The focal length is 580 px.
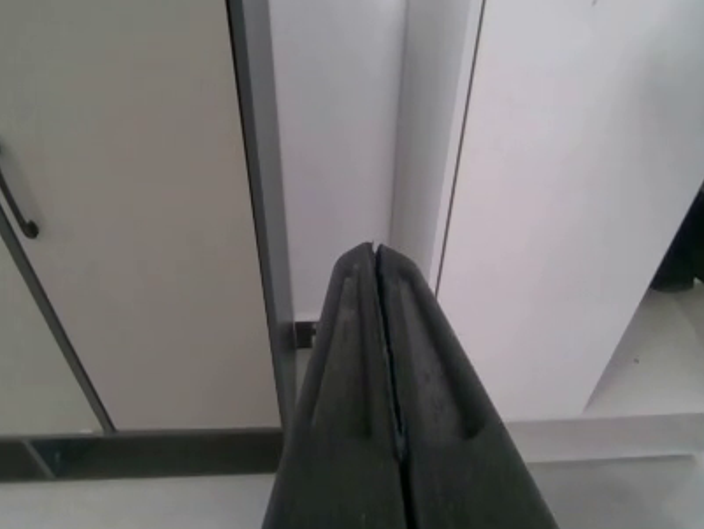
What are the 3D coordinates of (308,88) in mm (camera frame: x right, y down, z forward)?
(-53, -209, 694)

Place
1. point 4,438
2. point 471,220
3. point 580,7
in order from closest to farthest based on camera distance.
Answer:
point 580,7 → point 471,220 → point 4,438

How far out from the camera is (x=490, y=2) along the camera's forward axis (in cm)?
40.3

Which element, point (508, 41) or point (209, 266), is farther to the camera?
point (209, 266)

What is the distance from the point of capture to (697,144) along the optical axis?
1.634 feet

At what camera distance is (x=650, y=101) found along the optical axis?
0.466 metres

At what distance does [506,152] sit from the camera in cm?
48.4

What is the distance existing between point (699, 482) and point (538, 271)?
518 millimetres

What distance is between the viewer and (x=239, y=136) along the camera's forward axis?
0.466m

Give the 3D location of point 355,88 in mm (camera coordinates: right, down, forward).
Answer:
(4, -210, 698)

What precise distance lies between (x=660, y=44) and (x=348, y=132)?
380 millimetres

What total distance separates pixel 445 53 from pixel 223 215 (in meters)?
0.232

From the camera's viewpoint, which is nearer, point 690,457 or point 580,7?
point 580,7

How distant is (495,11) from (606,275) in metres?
0.307

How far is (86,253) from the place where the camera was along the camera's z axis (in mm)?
531

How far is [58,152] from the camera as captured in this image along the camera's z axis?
462 millimetres

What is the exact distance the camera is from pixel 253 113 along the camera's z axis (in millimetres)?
455

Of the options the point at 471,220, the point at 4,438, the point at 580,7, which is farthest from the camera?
the point at 4,438

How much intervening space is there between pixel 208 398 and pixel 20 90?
1.304 feet

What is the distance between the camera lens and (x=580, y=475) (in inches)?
33.10

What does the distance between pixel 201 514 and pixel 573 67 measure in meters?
0.704

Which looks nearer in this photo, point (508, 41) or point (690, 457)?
point (508, 41)

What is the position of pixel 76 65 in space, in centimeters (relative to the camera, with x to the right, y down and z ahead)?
(-20.2, -14.5, 41.9)
